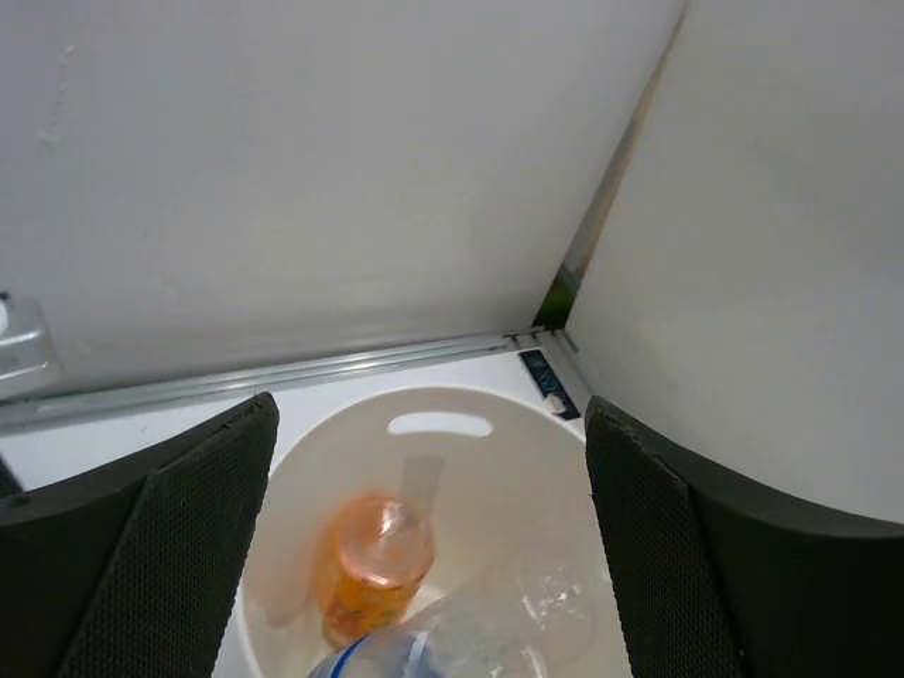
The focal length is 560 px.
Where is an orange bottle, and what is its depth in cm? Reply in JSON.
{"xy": [375, 558], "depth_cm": 30.6}
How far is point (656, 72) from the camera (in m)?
0.537
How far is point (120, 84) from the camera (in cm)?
40.0
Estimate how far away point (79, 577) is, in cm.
7.2
